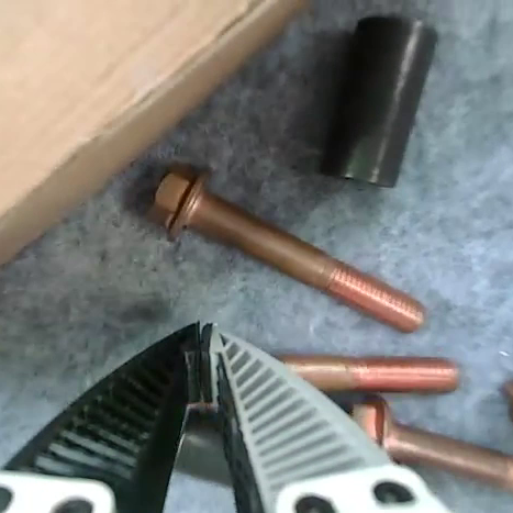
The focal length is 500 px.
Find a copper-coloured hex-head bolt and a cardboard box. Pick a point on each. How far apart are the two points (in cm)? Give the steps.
Copper-coloured hex-head bolt: at (183, 203), depth ≈ 11.1 cm
Cardboard box: at (10, 103), depth ≈ 11.8 cm
Difference in the image plane ≈ 4.8 cm
Depth difference = 11.8 - 11.1 = 0.7 cm
Straight-line distance = √(difference in the image plane² + depth difference²) = √(4.8² + 0.7²) = 4.9 cm
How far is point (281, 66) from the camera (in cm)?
11.0
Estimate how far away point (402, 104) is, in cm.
9.9
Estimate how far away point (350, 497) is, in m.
0.072
